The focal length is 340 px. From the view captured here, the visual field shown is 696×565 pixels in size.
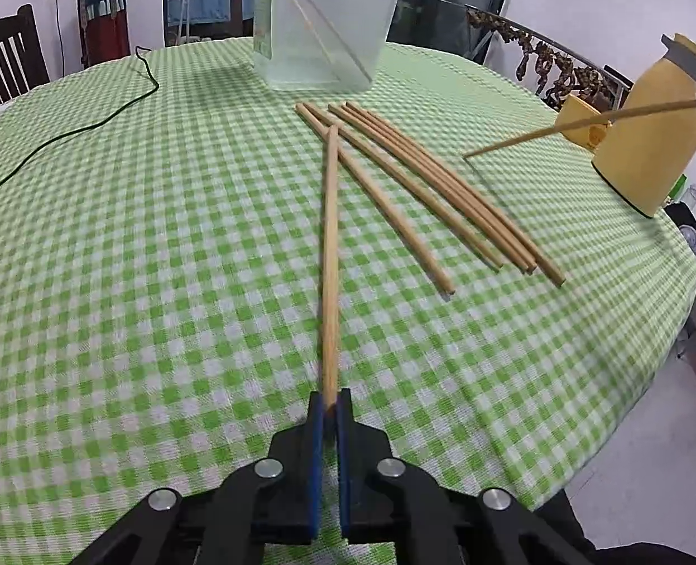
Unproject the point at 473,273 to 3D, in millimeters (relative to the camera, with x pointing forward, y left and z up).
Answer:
(195, -75, 7)

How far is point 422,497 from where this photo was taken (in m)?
0.06

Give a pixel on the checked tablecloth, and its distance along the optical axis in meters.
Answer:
(119, 275), 0.150 meters

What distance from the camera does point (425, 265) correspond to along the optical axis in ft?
0.63

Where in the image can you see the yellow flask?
[661, 125]

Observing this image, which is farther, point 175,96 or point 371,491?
point 175,96

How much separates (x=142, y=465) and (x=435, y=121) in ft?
1.28

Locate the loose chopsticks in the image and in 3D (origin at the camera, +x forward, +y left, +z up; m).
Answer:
(418, 189), at (0.235, -0.050, 0.066)

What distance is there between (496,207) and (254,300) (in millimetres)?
200

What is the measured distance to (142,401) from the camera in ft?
0.37

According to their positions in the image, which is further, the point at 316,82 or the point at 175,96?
the point at 316,82

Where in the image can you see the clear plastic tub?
(326, 19)

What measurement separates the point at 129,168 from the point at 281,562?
10.32 inches

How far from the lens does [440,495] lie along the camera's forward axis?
6.2cm

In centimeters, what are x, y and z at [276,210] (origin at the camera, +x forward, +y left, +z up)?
(19.8, 4.2, 4.3)

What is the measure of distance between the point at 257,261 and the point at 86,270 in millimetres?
98

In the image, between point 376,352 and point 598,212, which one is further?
point 598,212

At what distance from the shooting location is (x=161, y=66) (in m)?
0.39

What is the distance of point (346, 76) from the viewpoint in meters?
0.35

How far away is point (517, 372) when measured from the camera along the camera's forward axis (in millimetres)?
156

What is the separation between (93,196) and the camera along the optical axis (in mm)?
185
